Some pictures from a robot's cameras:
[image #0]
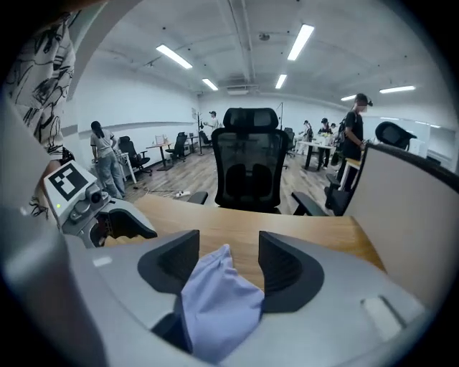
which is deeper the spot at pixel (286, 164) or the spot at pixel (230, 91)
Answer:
The spot at pixel (230, 91).
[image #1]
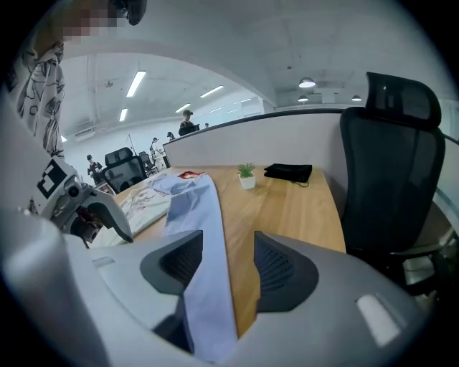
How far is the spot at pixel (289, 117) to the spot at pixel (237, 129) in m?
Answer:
0.26 m.
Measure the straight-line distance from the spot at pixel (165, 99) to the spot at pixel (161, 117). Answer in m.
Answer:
1.06 m.
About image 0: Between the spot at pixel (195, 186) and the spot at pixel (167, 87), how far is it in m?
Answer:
4.28 m.
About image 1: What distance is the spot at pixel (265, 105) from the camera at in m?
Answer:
4.37 m.
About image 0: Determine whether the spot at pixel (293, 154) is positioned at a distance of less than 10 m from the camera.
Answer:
Yes.
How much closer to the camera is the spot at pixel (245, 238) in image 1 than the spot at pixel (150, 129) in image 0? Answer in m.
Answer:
2.79 m.
